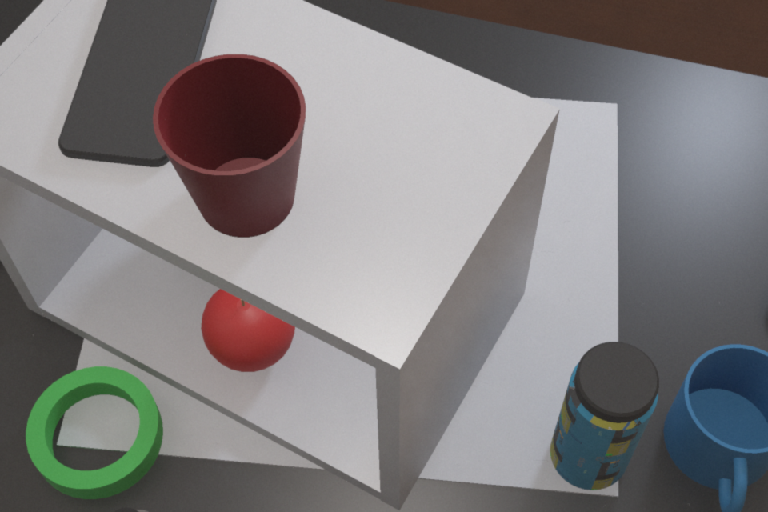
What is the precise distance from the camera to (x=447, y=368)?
841mm

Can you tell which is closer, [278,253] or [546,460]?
[278,253]

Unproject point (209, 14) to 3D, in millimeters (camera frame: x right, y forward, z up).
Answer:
(-125, 834, 173)

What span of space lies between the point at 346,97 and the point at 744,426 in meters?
0.433

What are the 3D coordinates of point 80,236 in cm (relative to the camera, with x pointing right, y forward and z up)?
(-26.3, 101.1, 1.7)

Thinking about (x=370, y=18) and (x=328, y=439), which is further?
(x=370, y=18)

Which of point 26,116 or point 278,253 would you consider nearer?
point 278,253

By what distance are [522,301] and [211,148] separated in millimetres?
367

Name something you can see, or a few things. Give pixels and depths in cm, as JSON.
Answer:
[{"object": "cup", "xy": [234, 134], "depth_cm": 75.7}]

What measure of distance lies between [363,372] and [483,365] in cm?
10.3

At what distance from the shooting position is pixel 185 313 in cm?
99.6

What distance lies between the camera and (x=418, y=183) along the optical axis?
767mm

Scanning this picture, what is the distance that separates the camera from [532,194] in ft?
2.768

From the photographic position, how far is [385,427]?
790 millimetres

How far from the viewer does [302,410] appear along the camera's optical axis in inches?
37.36

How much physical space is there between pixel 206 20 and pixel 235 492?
37.2 cm

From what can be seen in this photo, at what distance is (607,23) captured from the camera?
4.869 feet

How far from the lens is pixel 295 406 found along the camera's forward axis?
950 mm
